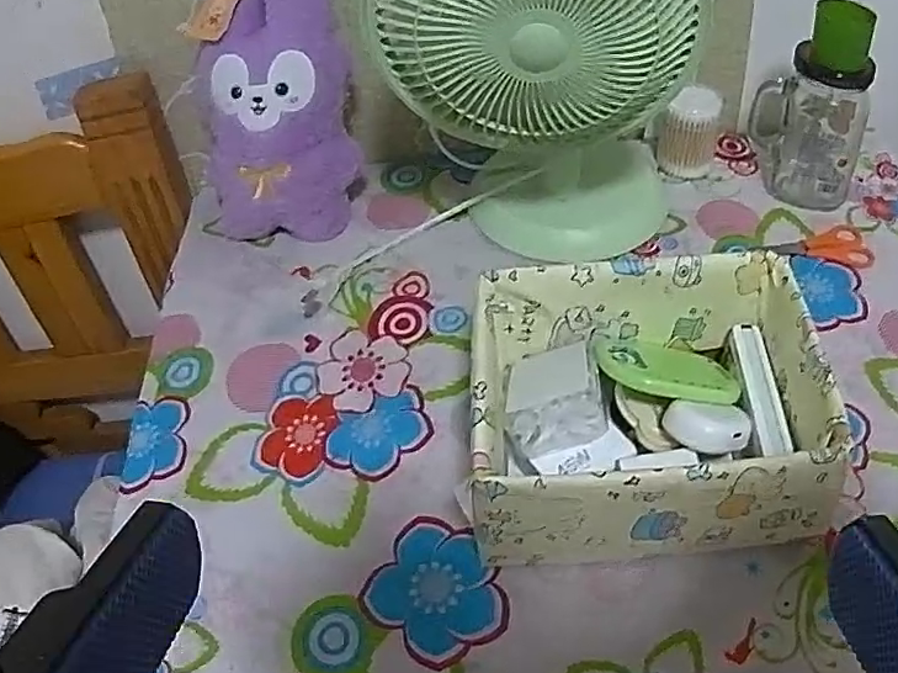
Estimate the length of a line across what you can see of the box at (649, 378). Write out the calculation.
Physical size ~ 17.9 cm
Edge pixels: (640, 258), (664, 553)
Apparent size = sqrt((664 - 640)**2 + (553 - 258)**2) = 296 px
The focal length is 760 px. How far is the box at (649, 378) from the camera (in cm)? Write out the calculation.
Distance = focal length * physical size / apparent size = 760 * 17.9 / 296 = 46.0 cm
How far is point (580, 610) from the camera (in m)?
0.403
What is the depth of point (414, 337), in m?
0.564
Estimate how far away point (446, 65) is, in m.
0.459
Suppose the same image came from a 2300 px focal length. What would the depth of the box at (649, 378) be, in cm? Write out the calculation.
Distance = focal length * physical size / apparent size = 2300 * 17.9 / 296 = 139.1 cm
